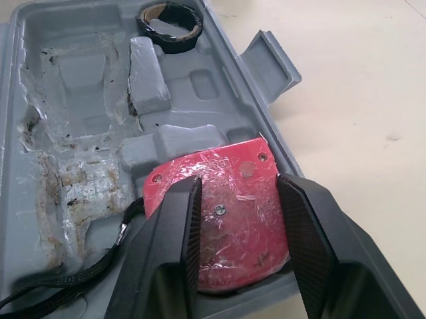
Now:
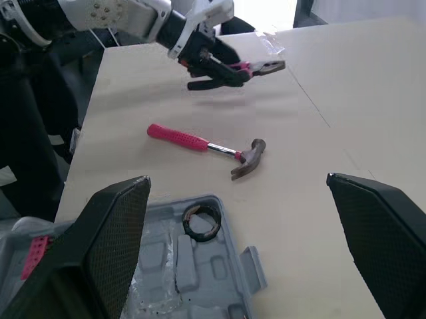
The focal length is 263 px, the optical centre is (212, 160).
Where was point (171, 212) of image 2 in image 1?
[116, 15]
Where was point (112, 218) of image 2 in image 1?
on the gripper
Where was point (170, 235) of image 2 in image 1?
[116, 49]
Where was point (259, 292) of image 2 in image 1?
[277, 115]
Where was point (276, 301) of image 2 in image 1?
[305, 125]
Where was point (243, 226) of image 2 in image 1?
[238, 39]
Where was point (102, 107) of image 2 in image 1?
out of view
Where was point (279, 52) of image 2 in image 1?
out of view
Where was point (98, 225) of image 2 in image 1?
on the gripper
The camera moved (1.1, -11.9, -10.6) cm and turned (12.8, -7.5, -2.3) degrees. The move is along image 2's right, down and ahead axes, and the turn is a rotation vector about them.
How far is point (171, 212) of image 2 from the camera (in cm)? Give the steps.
Match in image 1: (116, 15)
Lens distortion: small
Corrected for the turn = (116, 15) rotated by (-12.8, 7.5, 2.3) degrees = (164, 85)
Disparity in y = 85 − 212 = -127 px
Pixels from centre = 85 − 160 = -75 px
Depth = (focal length × move down − pixels from centre × move ahead) / disparity = (263 × (-11.9) − (-75) × (-10.6)) / (-127) = (-3129.7 − 795) / (-127) = -3924.7 / (-127) = 30.9 cm
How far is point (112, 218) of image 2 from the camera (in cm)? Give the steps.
Match in image 1: it moves with the camera, so can't triangulate
Estimated depth ≈ 6.8 cm
